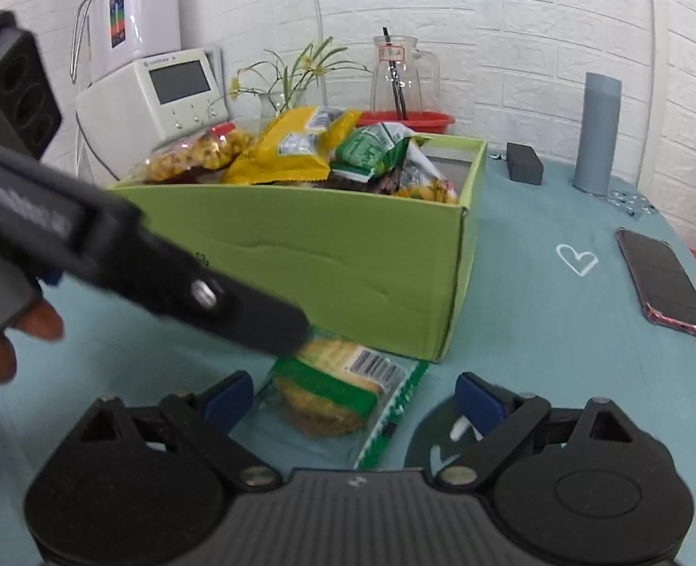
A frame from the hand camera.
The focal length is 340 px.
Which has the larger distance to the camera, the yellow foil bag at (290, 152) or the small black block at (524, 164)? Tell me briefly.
Looks like the small black block.
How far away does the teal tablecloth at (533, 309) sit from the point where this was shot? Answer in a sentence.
The camera is 213 mm from the teal tablecloth at (533, 309).
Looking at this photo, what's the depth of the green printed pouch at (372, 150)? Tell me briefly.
Estimated at 208 mm.
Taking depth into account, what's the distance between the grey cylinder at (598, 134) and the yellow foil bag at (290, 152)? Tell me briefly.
Best guess: 440 mm.
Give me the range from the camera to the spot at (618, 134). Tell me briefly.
Roughly 450 mm from the viewpoint.
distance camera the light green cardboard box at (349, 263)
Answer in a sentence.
I'd estimate 160 mm.
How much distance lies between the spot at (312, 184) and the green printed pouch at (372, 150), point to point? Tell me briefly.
Around 46 mm.
